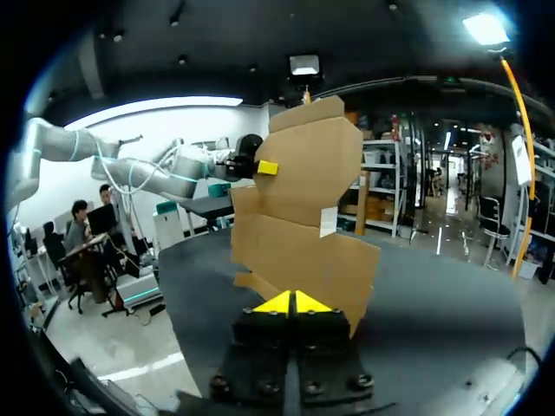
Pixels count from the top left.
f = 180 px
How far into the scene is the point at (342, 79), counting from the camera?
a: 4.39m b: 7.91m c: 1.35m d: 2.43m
d
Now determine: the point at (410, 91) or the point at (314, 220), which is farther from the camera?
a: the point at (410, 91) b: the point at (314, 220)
a
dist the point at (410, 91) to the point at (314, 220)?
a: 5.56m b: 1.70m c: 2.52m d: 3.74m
d
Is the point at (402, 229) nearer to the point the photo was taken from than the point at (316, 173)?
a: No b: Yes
a
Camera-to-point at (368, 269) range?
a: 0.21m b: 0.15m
a
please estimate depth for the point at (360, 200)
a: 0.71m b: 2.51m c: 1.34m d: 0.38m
b
